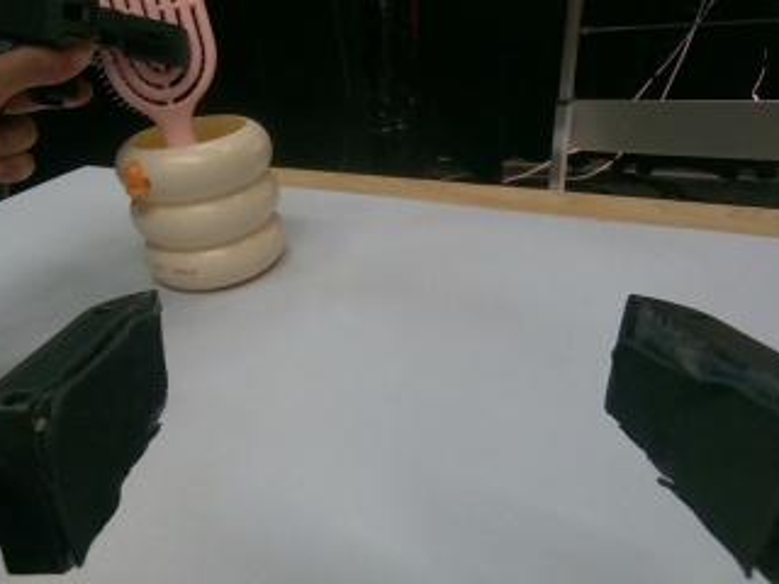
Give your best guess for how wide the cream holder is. 97 millimetres, roughly.
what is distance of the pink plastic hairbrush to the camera Roughly 319 millimetres.
